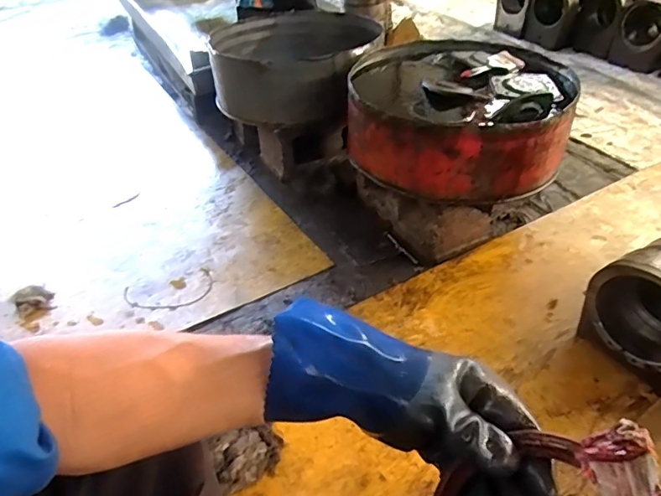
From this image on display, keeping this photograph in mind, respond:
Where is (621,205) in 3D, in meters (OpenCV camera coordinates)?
(0.806, -0.117, 1.356)

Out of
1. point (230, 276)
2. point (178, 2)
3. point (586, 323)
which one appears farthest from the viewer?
point (178, 2)

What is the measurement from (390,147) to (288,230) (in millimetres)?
372

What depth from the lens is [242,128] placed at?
5.060 feet

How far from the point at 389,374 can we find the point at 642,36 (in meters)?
2.24

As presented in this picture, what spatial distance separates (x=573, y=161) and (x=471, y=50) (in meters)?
0.53

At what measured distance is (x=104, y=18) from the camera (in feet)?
6.65

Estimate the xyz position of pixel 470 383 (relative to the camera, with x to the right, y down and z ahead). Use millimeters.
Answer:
(99, 96, 346)

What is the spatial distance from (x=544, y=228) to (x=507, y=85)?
15.41 inches

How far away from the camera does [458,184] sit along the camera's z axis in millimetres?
1066

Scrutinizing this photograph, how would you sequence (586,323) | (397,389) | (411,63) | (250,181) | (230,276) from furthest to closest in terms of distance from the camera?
(250,181) → (411,63) → (230,276) → (586,323) → (397,389)

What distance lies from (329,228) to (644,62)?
5.233ft

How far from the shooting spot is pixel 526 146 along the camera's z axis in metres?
1.01

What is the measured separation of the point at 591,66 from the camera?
204.0 centimetres

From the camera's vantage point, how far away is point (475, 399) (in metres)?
0.35

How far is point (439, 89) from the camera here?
1.16m

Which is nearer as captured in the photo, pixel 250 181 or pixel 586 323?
pixel 586 323

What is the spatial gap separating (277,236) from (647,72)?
172.4 centimetres

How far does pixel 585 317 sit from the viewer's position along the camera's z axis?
40.69 inches

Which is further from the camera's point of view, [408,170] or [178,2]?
[178,2]

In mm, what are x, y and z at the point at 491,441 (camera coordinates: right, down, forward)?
(105, 126, 319)

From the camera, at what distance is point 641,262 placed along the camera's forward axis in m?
0.88

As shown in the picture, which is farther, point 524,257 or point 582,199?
point 582,199
